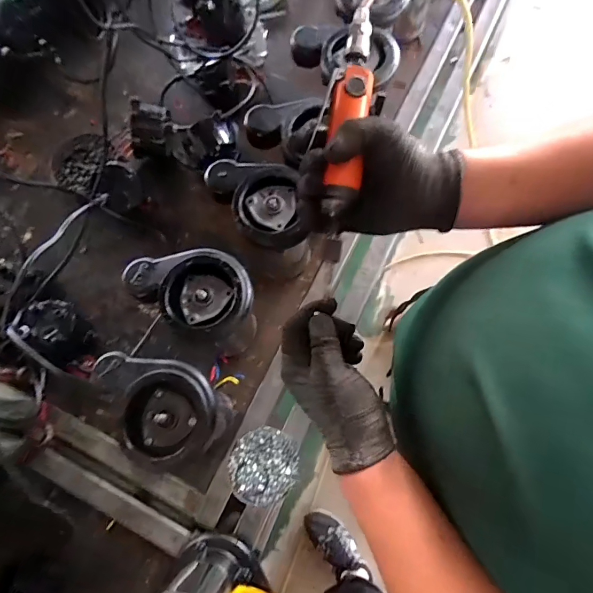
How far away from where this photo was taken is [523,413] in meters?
0.246

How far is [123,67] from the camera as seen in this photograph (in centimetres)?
93.2

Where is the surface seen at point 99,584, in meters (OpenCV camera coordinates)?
(-0.280, 0.410, 0.574)

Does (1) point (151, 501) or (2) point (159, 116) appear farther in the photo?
(2) point (159, 116)

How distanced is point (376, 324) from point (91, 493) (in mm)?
1075

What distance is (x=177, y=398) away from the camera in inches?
19.43

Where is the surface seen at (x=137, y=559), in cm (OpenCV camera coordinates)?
(-23.9, 39.5, 60.6)

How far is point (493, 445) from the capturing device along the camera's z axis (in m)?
0.266

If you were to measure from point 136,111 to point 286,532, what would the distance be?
1.179 metres

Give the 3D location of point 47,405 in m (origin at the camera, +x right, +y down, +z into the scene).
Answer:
(-0.403, 0.176, 0.655)

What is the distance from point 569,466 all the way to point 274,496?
45.9 centimetres

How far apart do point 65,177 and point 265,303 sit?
1.562ft

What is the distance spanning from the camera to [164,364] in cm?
49.4

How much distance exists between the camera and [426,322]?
1.268ft

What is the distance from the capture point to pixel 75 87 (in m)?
0.870

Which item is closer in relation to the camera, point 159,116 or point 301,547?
point 159,116

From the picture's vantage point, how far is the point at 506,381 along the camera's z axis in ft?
0.868

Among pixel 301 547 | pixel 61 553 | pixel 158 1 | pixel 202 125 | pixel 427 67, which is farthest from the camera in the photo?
pixel 301 547

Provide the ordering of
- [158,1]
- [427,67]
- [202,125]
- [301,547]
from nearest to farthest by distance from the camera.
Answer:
1. [202,125]
2. [427,67]
3. [158,1]
4. [301,547]

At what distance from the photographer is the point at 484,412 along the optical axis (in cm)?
27.4

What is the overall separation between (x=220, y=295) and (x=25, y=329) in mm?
334

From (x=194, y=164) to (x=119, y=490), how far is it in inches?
22.58

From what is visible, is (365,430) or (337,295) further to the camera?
(337,295)
